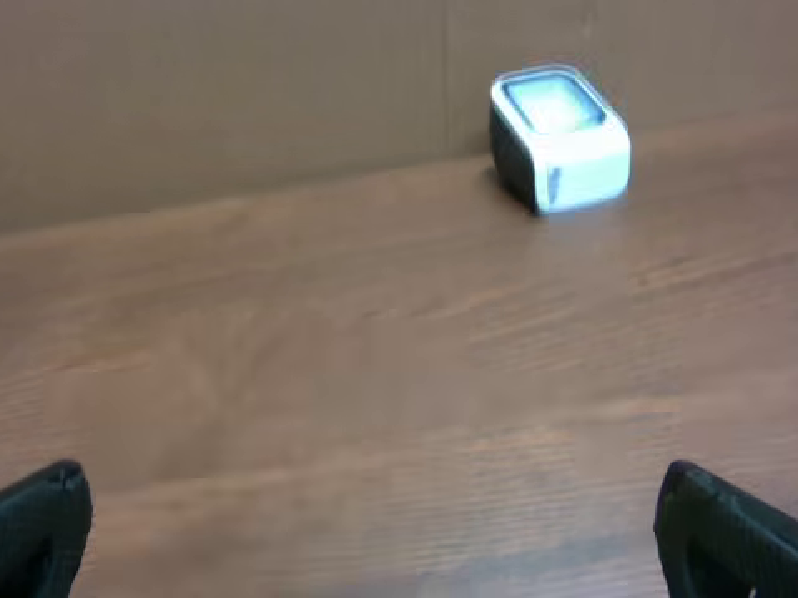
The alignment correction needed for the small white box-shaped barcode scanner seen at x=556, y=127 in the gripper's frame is one hundred sixty-two millimetres right and four millimetres up.
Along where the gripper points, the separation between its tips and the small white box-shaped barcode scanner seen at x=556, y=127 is four hundred six millimetres.
